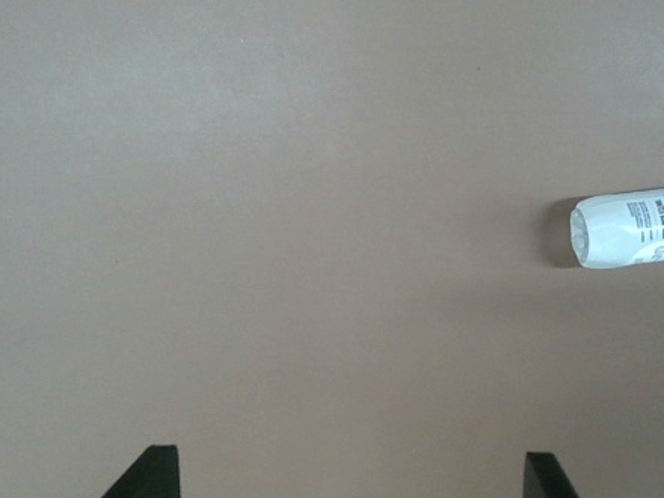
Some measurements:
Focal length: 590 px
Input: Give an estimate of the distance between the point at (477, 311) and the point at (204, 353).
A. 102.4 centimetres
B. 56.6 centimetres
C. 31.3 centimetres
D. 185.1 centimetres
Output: C
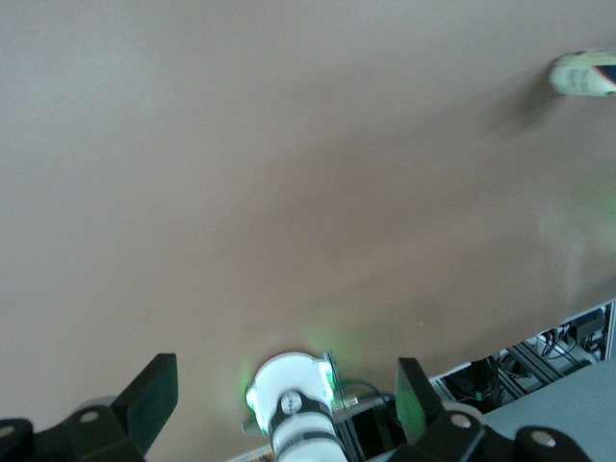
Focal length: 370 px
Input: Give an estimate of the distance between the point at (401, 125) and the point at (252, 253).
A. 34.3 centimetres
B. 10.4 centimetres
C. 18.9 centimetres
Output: A
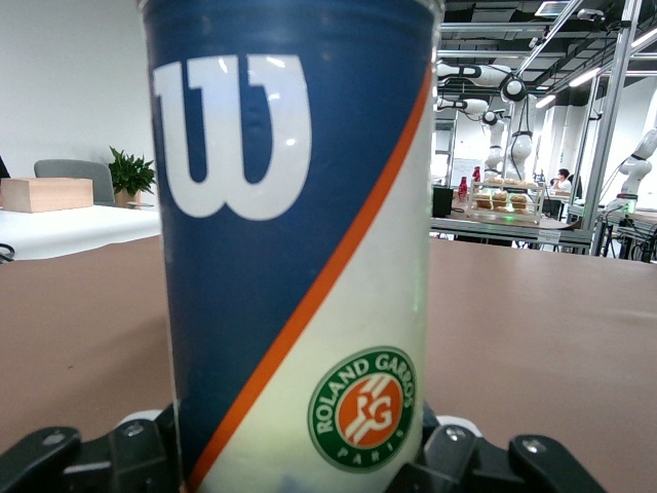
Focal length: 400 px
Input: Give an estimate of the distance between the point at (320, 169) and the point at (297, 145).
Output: 0.6 centimetres.
